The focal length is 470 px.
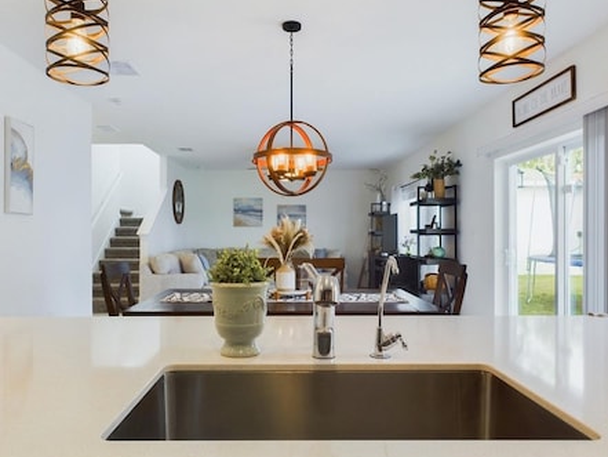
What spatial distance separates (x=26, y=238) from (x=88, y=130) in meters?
1.56

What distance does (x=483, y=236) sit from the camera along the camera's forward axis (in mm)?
5033

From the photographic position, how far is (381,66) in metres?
3.66

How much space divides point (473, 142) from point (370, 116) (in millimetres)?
1159

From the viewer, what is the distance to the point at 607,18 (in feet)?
9.33

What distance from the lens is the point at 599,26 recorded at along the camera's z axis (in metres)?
2.96

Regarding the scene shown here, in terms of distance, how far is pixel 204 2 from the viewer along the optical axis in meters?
2.58

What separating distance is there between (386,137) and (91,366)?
5781 millimetres

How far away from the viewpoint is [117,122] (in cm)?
544

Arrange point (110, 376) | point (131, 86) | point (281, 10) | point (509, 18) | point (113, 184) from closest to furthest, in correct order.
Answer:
point (110, 376), point (509, 18), point (281, 10), point (131, 86), point (113, 184)

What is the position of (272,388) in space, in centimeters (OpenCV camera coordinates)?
(-8, 39, 118)

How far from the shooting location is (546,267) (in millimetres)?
4221

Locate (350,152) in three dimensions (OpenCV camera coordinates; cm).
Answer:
(76, -125, 772)

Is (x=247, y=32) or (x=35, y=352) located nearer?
(x=35, y=352)

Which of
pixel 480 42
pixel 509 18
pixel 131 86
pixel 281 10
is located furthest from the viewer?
pixel 131 86

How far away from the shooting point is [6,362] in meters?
1.15

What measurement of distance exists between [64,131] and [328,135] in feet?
10.8

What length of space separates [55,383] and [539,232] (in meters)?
4.24

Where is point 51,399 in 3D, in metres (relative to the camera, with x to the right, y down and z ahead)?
(-0.49, 0.33, 0.91)

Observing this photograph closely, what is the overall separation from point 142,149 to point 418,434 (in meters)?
9.27

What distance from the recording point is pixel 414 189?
24.7ft

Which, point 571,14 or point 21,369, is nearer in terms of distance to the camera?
point 21,369

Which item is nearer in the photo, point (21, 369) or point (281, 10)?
point (21, 369)
